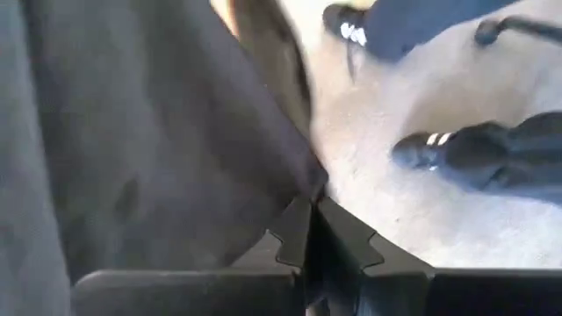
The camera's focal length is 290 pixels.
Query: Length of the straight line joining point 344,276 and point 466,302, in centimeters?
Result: 3.5
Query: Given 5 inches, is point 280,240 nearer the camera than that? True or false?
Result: true
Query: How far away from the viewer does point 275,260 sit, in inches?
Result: 2.4
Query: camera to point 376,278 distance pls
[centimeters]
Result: 5.2
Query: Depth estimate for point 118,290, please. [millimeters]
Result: 35
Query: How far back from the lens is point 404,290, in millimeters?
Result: 41
